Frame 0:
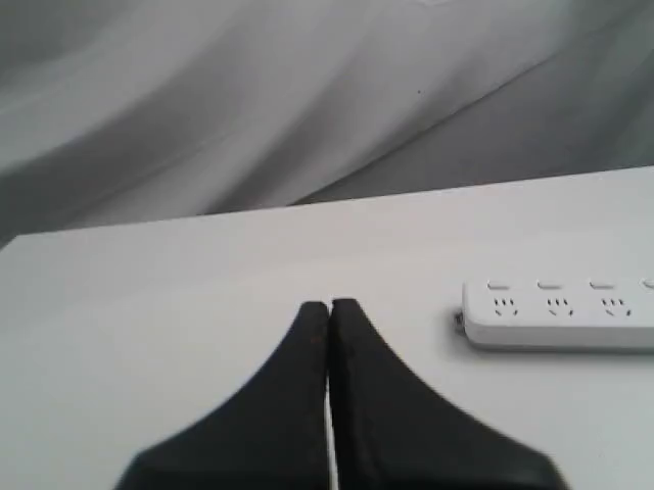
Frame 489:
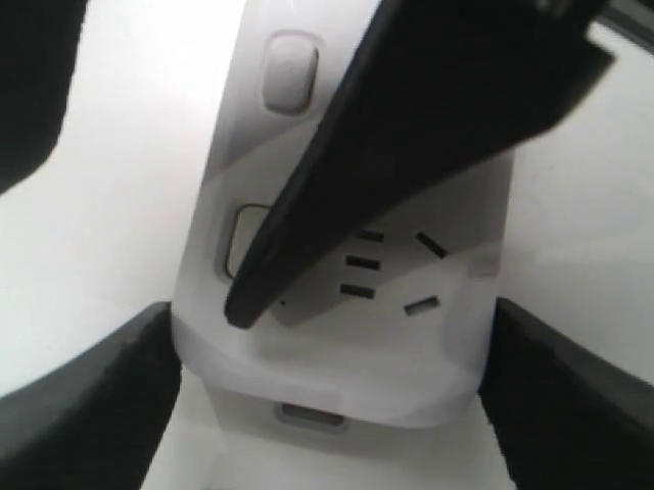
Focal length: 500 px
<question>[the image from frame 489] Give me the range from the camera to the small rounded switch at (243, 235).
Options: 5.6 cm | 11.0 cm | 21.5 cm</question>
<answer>11.0 cm</answer>
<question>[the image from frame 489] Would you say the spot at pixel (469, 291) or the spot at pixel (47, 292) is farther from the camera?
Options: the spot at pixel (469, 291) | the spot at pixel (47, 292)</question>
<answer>the spot at pixel (47, 292)</answer>
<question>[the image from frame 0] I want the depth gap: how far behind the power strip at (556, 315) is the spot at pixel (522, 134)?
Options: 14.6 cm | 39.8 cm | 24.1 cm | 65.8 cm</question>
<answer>65.8 cm</answer>
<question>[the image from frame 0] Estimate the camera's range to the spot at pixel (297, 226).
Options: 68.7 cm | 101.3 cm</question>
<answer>68.7 cm</answer>
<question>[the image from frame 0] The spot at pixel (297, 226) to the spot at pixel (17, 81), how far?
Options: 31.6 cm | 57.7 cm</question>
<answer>57.7 cm</answer>
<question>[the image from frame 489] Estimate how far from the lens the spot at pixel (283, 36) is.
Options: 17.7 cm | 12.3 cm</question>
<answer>12.3 cm</answer>
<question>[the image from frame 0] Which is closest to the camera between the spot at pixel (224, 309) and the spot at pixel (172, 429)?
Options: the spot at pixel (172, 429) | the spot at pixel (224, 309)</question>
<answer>the spot at pixel (172, 429)</answer>
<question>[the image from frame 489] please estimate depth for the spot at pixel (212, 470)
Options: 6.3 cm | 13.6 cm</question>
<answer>13.6 cm</answer>
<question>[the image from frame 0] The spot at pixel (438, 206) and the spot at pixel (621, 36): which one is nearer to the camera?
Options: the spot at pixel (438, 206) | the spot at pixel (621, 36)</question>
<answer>the spot at pixel (438, 206)</answer>
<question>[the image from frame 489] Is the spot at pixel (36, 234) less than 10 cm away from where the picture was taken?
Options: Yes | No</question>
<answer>No</answer>
